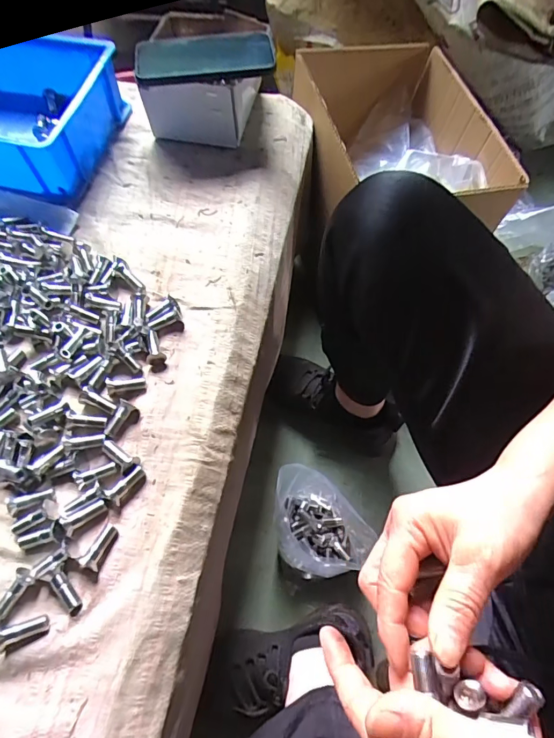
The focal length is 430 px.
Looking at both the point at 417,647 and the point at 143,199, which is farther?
the point at 143,199

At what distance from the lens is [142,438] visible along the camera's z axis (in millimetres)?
395

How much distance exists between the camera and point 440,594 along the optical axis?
22.0 cm

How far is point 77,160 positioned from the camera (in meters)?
0.52

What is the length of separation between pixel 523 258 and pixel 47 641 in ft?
3.17

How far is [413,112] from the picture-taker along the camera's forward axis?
29.51 inches

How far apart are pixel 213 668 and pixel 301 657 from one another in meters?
0.12

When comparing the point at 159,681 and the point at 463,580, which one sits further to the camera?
the point at 159,681

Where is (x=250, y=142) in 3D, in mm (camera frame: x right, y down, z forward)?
(-36, -304, 579)

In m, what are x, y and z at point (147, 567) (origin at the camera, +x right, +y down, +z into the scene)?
(-0.104, 0.159, 0.346)

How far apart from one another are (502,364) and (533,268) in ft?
1.89

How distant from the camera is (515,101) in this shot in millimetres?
836

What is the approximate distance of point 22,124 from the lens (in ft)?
1.93

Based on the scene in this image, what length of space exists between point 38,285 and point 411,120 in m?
0.66

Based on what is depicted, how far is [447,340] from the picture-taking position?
36.3 centimetres

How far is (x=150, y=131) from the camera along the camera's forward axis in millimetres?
594

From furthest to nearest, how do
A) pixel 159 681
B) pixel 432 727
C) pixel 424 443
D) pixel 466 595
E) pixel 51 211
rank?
pixel 51 211, pixel 424 443, pixel 159 681, pixel 466 595, pixel 432 727

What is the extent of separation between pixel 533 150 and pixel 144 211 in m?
0.85

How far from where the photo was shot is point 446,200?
13.98 inches

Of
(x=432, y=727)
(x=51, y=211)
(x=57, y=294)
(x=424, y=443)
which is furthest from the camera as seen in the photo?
(x=51, y=211)

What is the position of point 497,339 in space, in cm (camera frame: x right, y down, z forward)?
(18.3, -2.5, 35.7)

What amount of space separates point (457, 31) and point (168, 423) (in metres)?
0.86

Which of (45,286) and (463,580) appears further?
(45,286)
